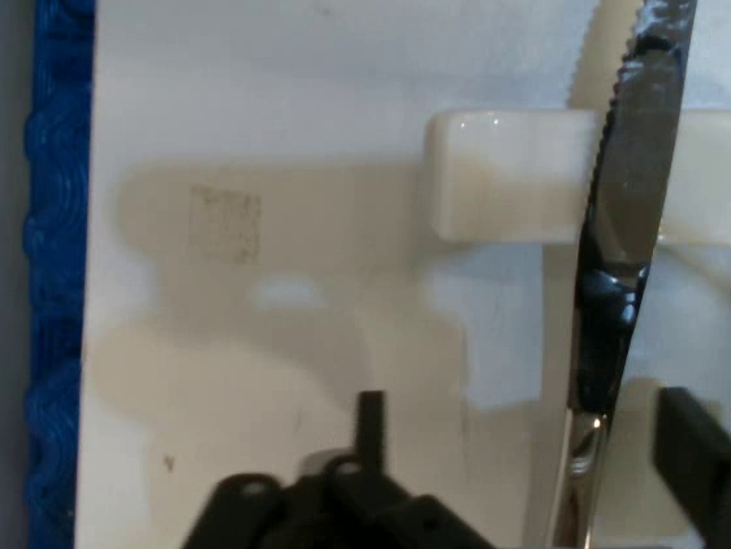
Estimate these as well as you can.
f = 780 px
Depth reading at point column 569, row 112? I need it in millimeters.
about 182 mm
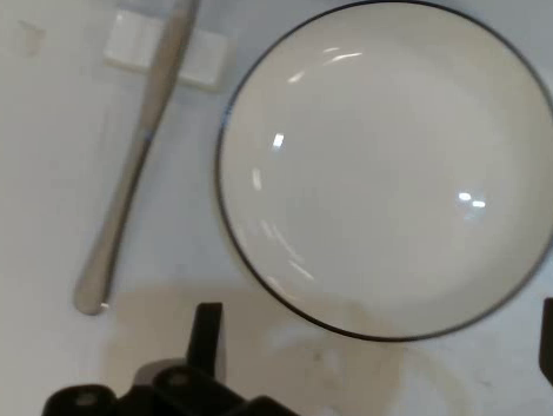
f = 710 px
Depth reading at point column 397, row 239? I need it in millimeters.
about 399 mm
